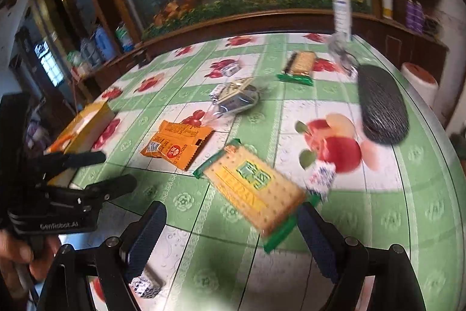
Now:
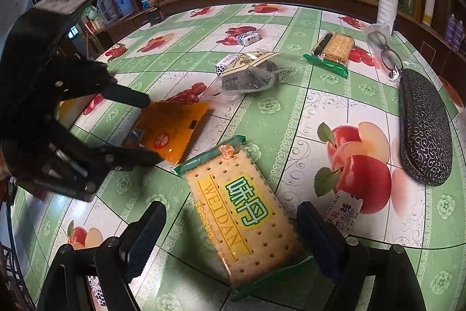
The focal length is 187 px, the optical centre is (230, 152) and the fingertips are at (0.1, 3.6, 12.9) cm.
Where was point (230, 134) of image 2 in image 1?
[230, 140]
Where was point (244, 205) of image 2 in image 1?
[253, 177]
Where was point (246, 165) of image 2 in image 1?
[246, 154]
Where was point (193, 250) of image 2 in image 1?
[219, 226]
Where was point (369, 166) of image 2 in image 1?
[339, 142]
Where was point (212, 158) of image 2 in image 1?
[221, 156]
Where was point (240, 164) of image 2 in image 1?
[242, 155]
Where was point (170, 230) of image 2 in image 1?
[197, 216]
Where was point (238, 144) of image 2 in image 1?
[237, 144]
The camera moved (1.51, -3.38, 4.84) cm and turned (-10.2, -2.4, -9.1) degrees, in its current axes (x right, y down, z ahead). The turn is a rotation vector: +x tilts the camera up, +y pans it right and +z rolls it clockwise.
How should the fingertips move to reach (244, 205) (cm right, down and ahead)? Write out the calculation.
In image 1: (253, 177)
Lens distortion: small
Without the rotation = (253, 177) rotated by (10.2, 2.4, 9.1) degrees = (259, 148)
Parallax in y = 148 - 205 = -57 px
Pixels from centre = 148 - 152 = -4 px
Depth = (focal length × move down - pixels from centre × move ahead) / parallax = (187 × (-3.38) - (-4) × 4.84) / (-57) = (-632.06 - (-19.36)) / (-57) = -612.7 / (-57) = 10.7 cm
Right of the camera ≈ 0.9 cm
Down from the camera ≈ 3.2 cm
From the fingertips = (right, down, depth) - fingertips = (0.9, 3.2, 10.7) - (0.1, 3.6, 12.9) = (0.8, -0.4, -2.2) cm
Is that point where the fingertips would close? maybe
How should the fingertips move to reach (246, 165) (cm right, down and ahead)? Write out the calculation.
In image 1: (246, 154)
Lens distortion: small
Without the rotation = (246, 154) rotated by (10.2, 2.4, 9.1) degrees = (256, 124)
Parallax in y = 124 - 165 = -41 px
Pixels from centre = 124 - 152 = -28 px
Depth = (focal length × move down - pixels from centre × move ahead) / parallax = (187 × (-3.38) - (-28) × 4.84) / (-41) = (-632.06 - (-135.52)) / (-41) = -496.54 / (-41) = 12.1 cm
Right of the camera = (x - centre x) × depth / focal length = (246 - 230) × 12.1 / 187 = 1.0 cm
Down from the camera = (y - centre y) × depth / focal length = (165 - 152) × 12.1 / 187 = 0.8 cm
From the fingertips = (right, down, depth) - fingertips = (1.0, 0.8, 12.1) - (0.1, 3.6, 12.9) = (0.9, -2.8, -0.8) cm
Is that point where the fingertips would close? no
